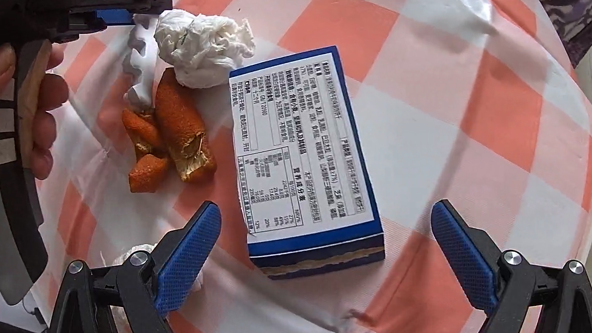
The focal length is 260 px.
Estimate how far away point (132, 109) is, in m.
0.118
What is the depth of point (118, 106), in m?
0.143
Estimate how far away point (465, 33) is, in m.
0.135
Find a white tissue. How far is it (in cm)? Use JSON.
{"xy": [204, 47], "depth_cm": 11.5}
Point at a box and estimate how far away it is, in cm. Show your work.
Location: (305, 190)
Edges: (238, 180), (361, 152)
Size in the image = √((361 − 238)² + (180 − 152)²) = 126 px
Real size ≈ 5.3 cm
Depth = focal length × real size / size in the image = 260 × 5.3 / 126 = 10.9 cm
